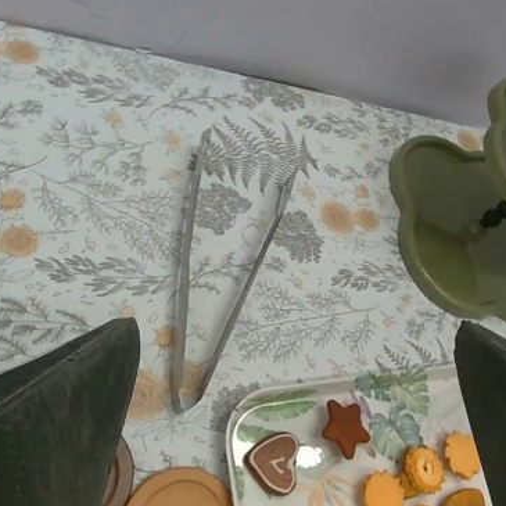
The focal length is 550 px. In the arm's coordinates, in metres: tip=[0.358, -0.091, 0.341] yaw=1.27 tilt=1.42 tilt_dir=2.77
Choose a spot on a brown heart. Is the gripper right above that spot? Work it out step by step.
Brown heart: pixel (272, 456)
Spot straight below the gripper: (104, 487)
Error right in the image ≈ 0.126 m
Error up in the image ≈ 0.033 m
Image right, in the arm's axes = (cos(yaw), sin(yaw)) = (cos(1.27), sin(1.27)) = (0.296, 0.955)
Image up, in the arm's axes = (-sin(yaw), cos(yaw)) = (-0.955, 0.296)
Move = error right × image right + error up × image up = 0.126 × (0.296, 0.955) + 0.033 × (-0.955, 0.296) = (0.006, 0.130) m
Goal = tip + move = (0.358, -0.091) + (0.006, 0.130) = (0.364, 0.039) m
Distance to move = √(0.006² + 0.130²) = 0.130 m
Lined up (within 0.02 m)? 0.130 ≥ 0.02, so no
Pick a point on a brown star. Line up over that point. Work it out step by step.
Brown star: pixel (345, 430)
Spot straight below the gripper: (104, 487)
Error right in the image ≈ 0.190 m
Error up in the image ≈ 0.059 m
Image right, in the arm's axes = (cos(yaw), sin(yaw)) = (cos(1.27), sin(1.27)) = (0.296, 0.955)
Image up, in the arm's axes = (-sin(yaw), cos(yaw)) = (-0.955, 0.296)
Move = error right × image right + error up × image up = 0.190 × (0.296, 0.955) + 0.059 × (-0.955, 0.296) = (0.000, 0.199) m
Goal = tip + move = (0.358, -0.091) + (0.000, 0.199) = (0.358, 0.108) m
Distance to move = √(0.000² + 0.199²) = 0.199 m
Lined up to begin with (within 0.02 m)? 0.199 ≥ 0.02, so no
